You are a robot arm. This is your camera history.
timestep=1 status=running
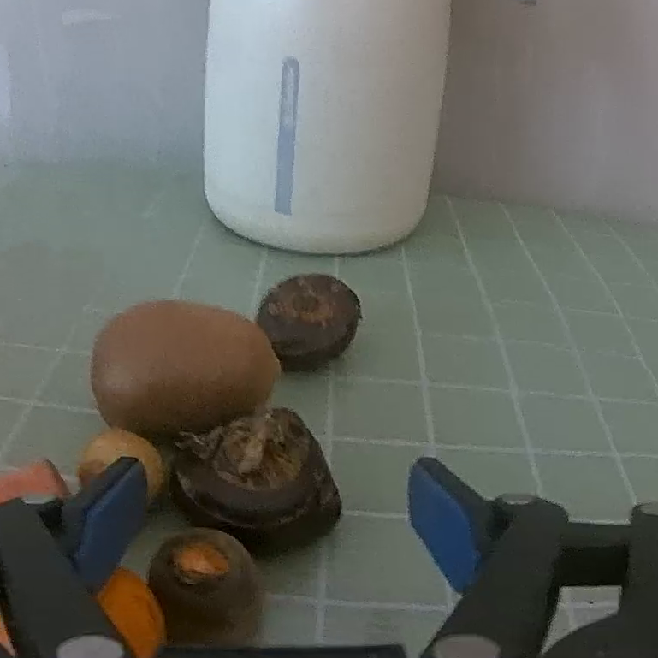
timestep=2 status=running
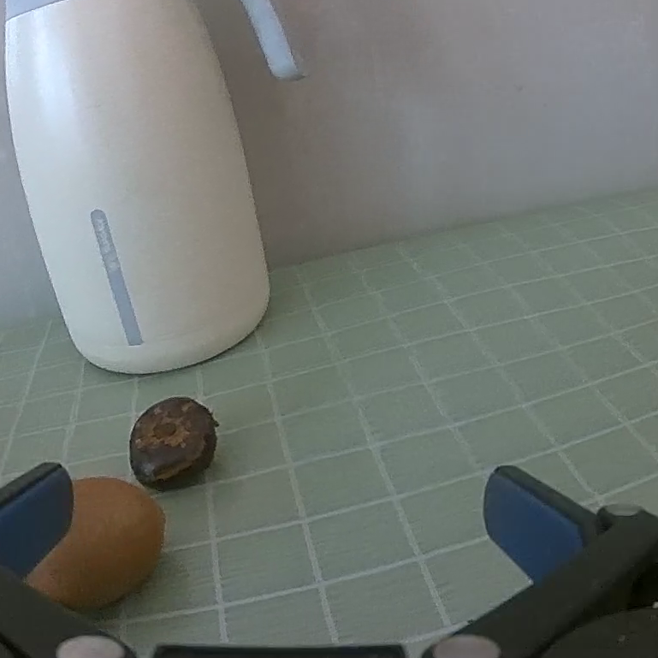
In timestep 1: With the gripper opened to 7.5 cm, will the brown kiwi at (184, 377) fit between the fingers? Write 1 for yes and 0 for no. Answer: 1
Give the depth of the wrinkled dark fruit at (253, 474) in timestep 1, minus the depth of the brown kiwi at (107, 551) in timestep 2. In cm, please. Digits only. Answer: -3.6
